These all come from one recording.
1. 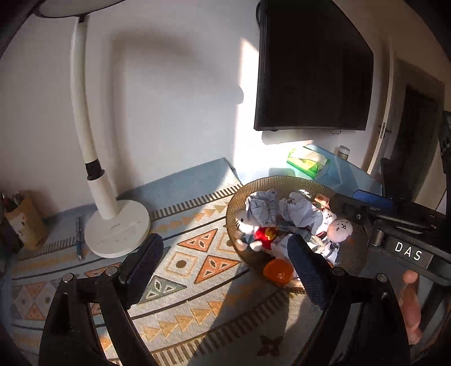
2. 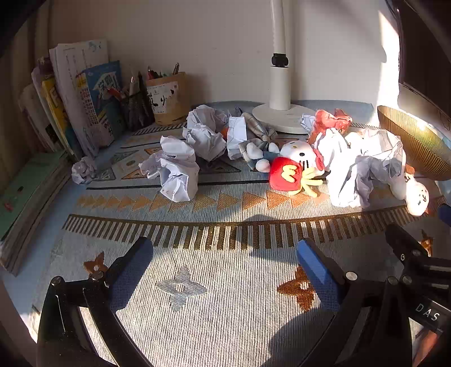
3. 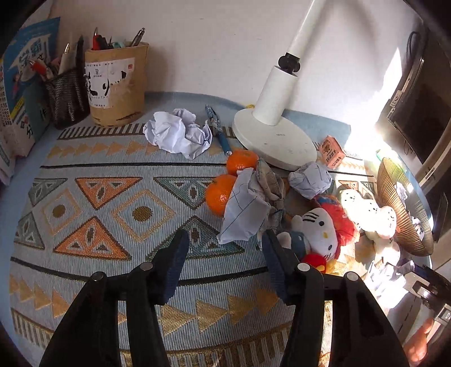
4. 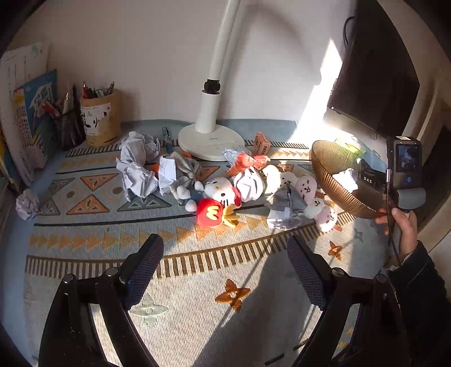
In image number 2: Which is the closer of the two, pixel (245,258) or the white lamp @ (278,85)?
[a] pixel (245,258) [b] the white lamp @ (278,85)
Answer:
[a] pixel (245,258)
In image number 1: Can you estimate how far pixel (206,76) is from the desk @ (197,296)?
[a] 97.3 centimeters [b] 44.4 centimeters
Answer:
[b] 44.4 centimeters
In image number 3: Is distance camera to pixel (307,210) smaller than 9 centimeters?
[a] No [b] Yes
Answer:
[a] No
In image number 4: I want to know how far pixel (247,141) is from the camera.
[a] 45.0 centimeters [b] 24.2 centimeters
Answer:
[a] 45.0 centimeters
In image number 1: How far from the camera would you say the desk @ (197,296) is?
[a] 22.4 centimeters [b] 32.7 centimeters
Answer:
[a] 22.4 centimeters
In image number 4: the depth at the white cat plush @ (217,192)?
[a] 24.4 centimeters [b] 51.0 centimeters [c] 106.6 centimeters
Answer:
[a] 24.4 centimeters
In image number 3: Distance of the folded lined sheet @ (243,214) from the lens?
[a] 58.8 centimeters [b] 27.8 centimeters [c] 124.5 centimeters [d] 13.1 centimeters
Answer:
[d] 13.1 centimeters
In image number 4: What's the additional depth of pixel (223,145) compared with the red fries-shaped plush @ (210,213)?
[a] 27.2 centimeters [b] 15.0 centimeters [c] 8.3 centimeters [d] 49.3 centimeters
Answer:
[b] 15.0 centimeters
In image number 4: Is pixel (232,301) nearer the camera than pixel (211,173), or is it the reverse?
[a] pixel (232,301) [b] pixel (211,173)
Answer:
[a] pixel (232,301)
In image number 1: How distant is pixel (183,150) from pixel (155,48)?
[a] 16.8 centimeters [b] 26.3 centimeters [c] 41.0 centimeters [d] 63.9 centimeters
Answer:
[b] 26.3 centimeters
